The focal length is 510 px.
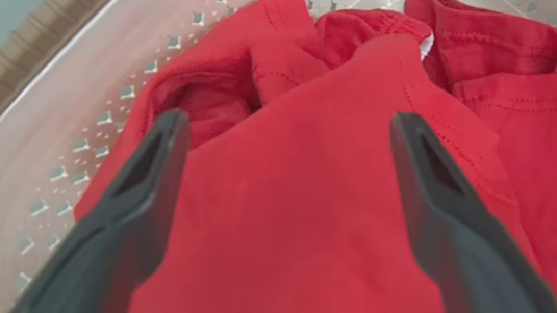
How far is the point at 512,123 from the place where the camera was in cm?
21.9

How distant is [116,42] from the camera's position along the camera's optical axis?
159 millimetres

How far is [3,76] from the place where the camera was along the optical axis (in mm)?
130

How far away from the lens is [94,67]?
157 millimetres

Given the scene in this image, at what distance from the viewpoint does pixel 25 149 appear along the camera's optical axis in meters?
0.16

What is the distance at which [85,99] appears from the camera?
0.16m

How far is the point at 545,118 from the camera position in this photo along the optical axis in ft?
0.71

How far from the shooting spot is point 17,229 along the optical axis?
0.542 ft

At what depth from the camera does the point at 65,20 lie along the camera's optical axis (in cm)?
13.3

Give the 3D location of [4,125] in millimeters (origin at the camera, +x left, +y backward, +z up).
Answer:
(75, -140, 9)
